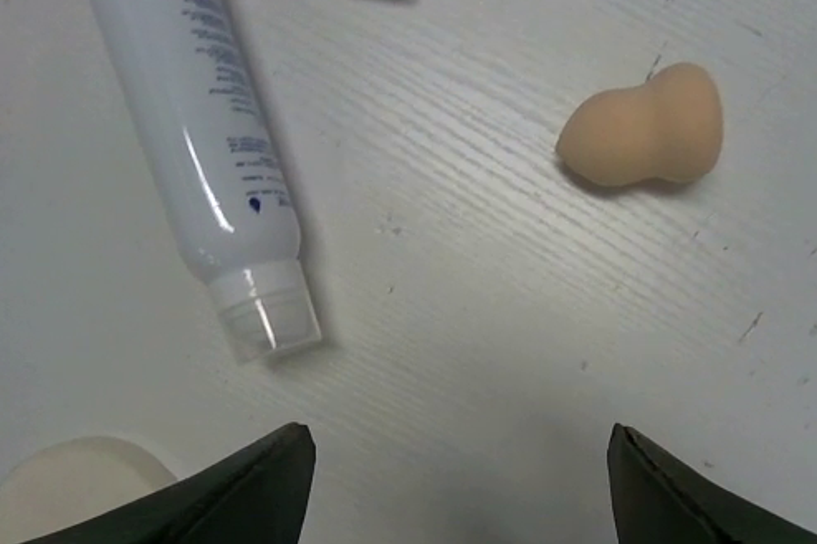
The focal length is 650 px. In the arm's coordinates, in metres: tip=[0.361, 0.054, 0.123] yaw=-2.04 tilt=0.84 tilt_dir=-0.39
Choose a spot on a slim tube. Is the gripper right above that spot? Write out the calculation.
Slim tube: pixel (204, 144)
Spot straight below the gripper: (494, 396)
Gap right in the picture ≈ -0.098 m
Gap up in the picture ≈ 0.088 m
Picture right, in the arm's axes = (cos(yaw), sin(yaw)) = (cos(-2.04), sin(-2.04)) = (-0.452, -0.892)
Picture up, in the arm's axes = (-sin(yaw), cos(yaw)) = (0.892, -0.452)
Move = gap right × picture right + gap up × picture up = -0.098 × (-0.452, -0.892) + 0.088 × (0.892, -0.452) = (0.123, 0.048) m
Target = tip + move = (0.361, 0.054) + (0.123, 0.048) = (0.484, 0.102) m
Distance to move = √(0.123² + 0.048²) = 0.132 m
Lined up (within 0.02 m)? 0.132 ≥ 0.02, so no
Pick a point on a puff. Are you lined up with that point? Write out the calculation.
Puff: pixel (66, 491)
Spot straight below the gripper: (494, 396)
Gap right in the picture ≈ -0.181 m
Gap up in the picture ≈ -0.043 m
Picture right, in the arm's axes = (cos(yaw), sin(yaw)) = (cos(-2.04), sin(-2.04)) = (-0.452, -0.892)
Picture up, in the arm's axes = (-sin(yaw), cos(yaw)) = (0.892, -0.452)
Move = gap right × picture right + gap up × picture up = -0.181 × (-0.452, -0.892) + (-0.043) × (0.892, -0.452) = (0.043, 0.181) m
Target = tip + move = (0.361, 0.054) + (0.043, 0.181) = (0.404, 0.235) m
Distance to move = √(0.043² + 0.181²) = 0.186 m
Lined up (within 0.02 m)? 0.186 ≥ 0.02, so no
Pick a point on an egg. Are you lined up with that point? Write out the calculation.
Egg: pixel (635, 131)
Spot straight below the gripper: (494, 396)
Gap right in the picture ≈ 0.048 m
Gap up in the picture ≈ 0.093 m
Picture right, in the arm's axes = (cos(yaw), sin(yaw)) = (cos(-2.04), sin(-2.04)) = (-0.452, -0.892)
Picture up, in the arm's axes = (-sin(yaw), cos(yaw)) = (0.892, -0.452)
Move = gap right × picture right + gap up × picture up = 0.048 × (-0.452, -0.892) + 0.093 × (0.892, -0.452) = (0.061, -0.085) m
Target = tip + move = (0.361, 0.054) + (0.061, -0.085) = (0.422, -0.031) m
Distance to move = √(0.061² + (-0.085)²) = 0.105 m
Lined up (within 0.02 m)? 0.105 ≥ 0.02, so no
